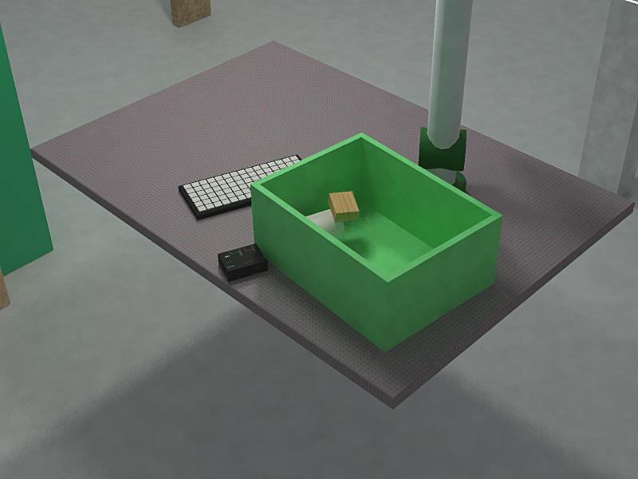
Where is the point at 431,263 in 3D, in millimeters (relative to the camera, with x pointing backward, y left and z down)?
(-1698, -203, 44)

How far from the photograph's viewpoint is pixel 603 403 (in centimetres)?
257.9

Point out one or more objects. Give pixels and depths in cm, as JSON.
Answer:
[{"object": "block", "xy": [343, 207], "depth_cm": 192.6}]

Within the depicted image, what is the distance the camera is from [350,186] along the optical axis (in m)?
2.069

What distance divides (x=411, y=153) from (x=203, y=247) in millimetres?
592

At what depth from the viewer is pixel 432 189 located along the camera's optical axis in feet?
6.222

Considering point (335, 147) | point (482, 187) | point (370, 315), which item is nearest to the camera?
point (370, 315)

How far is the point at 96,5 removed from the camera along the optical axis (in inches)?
185.09

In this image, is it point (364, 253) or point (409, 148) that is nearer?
point (364, 253)

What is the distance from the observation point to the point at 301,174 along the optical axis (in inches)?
76.57

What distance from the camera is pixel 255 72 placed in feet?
8.569

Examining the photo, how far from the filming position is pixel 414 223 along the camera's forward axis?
1992mm

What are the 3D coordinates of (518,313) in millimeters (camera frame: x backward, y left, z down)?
(-2872, -611, 226)

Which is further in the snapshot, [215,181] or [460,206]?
[215,181]

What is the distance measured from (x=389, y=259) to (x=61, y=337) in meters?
1.285

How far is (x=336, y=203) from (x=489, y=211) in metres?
0.320

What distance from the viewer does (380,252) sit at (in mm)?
1966

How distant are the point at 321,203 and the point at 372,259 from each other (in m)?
0.178
